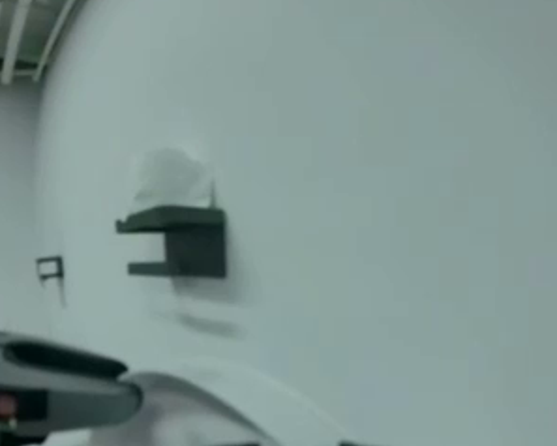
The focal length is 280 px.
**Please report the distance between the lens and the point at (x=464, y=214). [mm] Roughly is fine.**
215mm

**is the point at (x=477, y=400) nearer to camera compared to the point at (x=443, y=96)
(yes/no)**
yes

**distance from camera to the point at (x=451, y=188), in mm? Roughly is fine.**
224mm

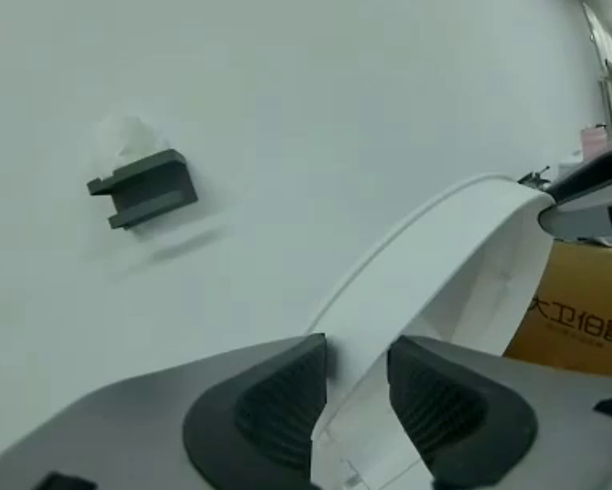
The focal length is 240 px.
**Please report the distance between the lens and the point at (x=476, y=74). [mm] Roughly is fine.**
599mm

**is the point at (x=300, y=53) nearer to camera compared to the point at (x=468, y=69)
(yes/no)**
yes

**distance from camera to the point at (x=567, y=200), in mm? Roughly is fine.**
114mm

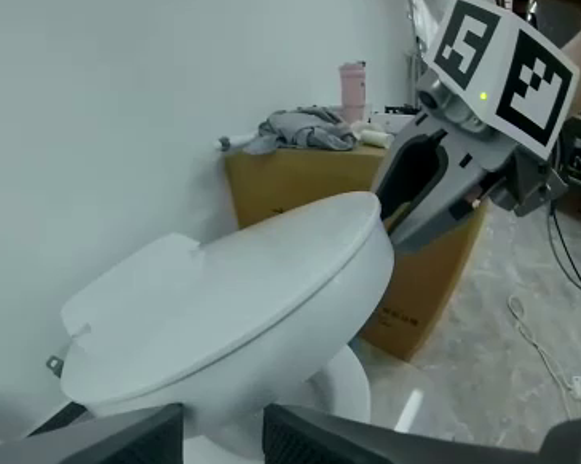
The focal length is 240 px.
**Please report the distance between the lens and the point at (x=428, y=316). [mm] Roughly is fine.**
693mm

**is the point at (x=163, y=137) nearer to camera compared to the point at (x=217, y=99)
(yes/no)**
yes

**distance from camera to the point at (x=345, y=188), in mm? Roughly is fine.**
684mm

